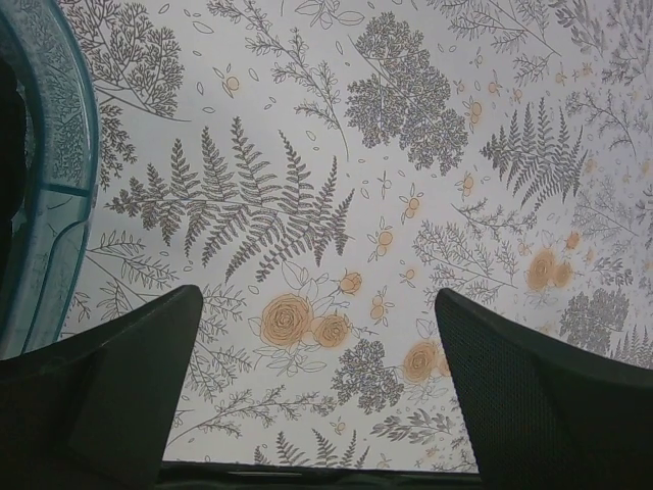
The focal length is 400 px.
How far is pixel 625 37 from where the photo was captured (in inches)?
15.62

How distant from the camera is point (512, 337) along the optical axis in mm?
95

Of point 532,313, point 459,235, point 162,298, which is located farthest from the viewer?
point 532,313

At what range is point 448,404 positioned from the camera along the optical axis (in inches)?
15.50

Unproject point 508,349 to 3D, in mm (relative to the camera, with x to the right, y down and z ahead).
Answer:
(44, 23, 92)

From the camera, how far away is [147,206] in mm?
226

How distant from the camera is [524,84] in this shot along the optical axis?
0.345 meters

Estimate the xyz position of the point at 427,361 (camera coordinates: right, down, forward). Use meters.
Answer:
(0.099, 0.103, 0.365)

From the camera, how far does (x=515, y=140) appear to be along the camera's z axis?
13.96 inches

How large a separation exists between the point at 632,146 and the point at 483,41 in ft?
0.867

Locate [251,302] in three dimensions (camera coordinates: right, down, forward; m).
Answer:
(-0.045, 0.036, 0.269)

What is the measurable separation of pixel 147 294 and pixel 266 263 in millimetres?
76

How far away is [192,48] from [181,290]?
0.150m

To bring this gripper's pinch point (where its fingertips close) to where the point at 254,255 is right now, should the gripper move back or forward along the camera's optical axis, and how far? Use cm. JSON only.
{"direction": "forward", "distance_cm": 11.4}

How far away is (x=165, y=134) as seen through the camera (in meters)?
0.222

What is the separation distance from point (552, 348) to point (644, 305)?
0.613 m

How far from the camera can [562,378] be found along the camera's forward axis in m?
0.072

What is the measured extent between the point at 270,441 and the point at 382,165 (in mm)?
223

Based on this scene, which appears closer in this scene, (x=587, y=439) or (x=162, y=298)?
(x=587, y=439)

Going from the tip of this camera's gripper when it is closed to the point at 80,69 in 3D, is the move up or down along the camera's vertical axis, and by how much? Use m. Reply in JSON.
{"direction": "up", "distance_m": 0.076}

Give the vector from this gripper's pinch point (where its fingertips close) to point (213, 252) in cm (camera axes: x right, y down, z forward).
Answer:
(-6.4, -1.6, 10.0)

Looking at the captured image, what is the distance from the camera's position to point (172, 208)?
23.3 centimetres

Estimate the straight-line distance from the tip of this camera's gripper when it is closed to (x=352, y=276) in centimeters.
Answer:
15.7

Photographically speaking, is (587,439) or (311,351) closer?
(587,439)

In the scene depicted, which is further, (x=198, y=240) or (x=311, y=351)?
(x=311, y=351)

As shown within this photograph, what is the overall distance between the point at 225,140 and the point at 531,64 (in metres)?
0.279

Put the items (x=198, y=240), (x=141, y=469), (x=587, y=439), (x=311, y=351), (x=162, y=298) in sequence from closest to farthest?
(x=587, y=439)
(x=141, y=469)
(x=162, y=298)
(x=198, y=240)
(x=311, y=351)
